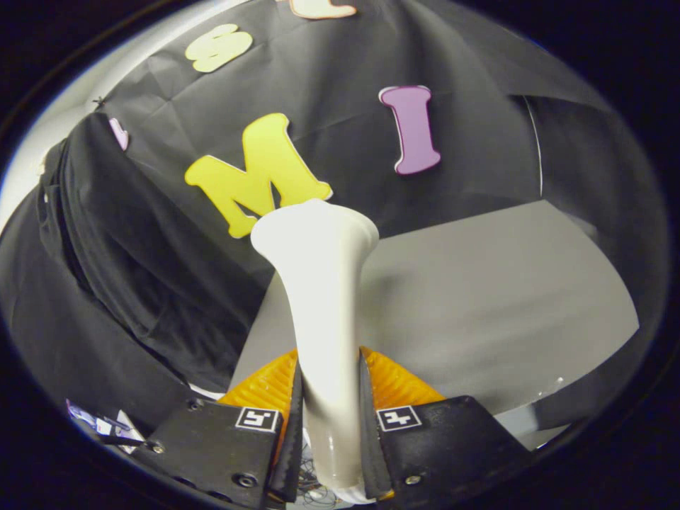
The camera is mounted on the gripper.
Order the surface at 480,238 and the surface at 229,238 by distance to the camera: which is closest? The surface at 480,238
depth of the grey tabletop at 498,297 217 mm
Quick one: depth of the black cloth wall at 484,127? 444 mm
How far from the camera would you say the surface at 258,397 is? 76 mm
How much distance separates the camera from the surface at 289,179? 528 mm
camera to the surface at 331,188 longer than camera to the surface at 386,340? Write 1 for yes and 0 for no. 1
